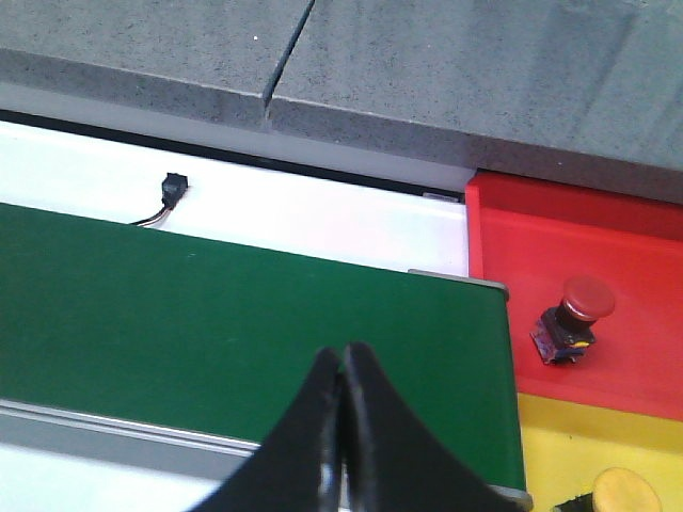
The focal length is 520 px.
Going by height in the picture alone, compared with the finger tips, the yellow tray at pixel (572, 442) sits lower.
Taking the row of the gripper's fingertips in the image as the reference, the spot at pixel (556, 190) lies above it.
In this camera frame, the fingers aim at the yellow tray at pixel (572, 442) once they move down.
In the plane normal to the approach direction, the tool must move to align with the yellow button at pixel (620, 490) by 15.5 centimeters right and 16.4 centimeters down.
